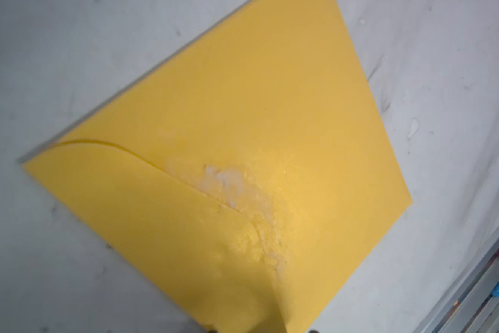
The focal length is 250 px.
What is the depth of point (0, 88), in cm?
6.1
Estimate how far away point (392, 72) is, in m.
0.11
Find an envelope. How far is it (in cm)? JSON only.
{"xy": [261, 116], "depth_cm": 9.0}
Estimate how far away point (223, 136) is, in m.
0.09
